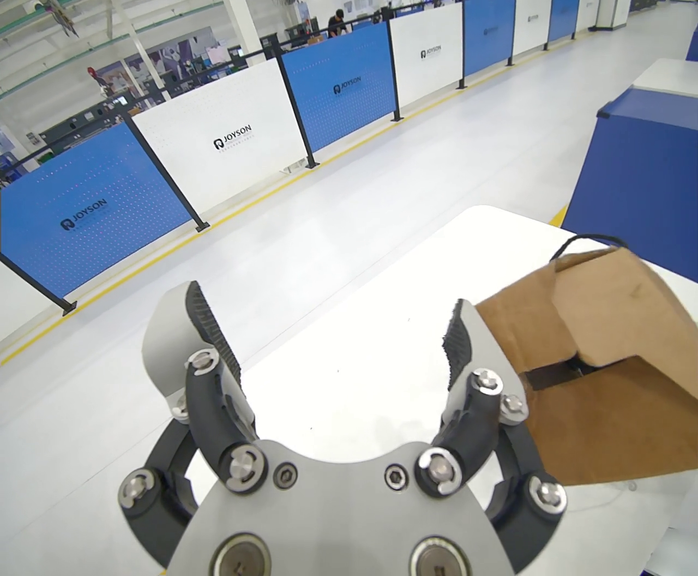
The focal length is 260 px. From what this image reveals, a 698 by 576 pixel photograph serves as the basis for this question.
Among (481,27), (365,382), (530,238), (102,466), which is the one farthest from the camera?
(481,27)

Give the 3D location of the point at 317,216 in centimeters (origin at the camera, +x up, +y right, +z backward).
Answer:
(68.6, -19.5, -228.3)

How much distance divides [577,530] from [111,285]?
10.729ft

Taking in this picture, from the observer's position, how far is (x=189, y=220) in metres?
2.595

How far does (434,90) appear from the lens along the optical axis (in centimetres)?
351.1

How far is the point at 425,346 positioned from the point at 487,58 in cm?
532.2

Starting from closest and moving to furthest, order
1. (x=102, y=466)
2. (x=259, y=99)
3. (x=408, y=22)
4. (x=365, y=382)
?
1. (x=365, y=382)
2. (x=102, y=466)
3. (x=259, y=99)
4. (x=408, y=22)

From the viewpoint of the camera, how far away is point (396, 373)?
471 mm

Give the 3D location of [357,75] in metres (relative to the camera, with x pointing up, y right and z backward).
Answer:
(2.455, 0.201, -2.819)

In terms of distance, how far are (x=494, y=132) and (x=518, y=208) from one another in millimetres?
1364

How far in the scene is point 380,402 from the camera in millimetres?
444

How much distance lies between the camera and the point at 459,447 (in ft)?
0.220

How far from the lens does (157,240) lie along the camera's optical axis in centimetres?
260.2

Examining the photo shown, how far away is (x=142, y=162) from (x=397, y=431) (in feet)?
9.235

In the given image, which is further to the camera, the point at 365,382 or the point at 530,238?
the point at 530,238

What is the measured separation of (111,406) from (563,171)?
3460 millimetres

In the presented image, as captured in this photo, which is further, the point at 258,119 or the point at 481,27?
the point at 481,27

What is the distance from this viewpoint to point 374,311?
577mm

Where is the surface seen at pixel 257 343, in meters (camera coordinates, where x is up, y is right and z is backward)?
(-0.283, -0.478, -1.513)

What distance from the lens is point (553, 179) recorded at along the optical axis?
1.824m

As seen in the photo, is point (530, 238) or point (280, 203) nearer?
point (530, 238)

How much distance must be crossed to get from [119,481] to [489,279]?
1.779 m

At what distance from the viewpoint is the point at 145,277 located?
2.335 meters
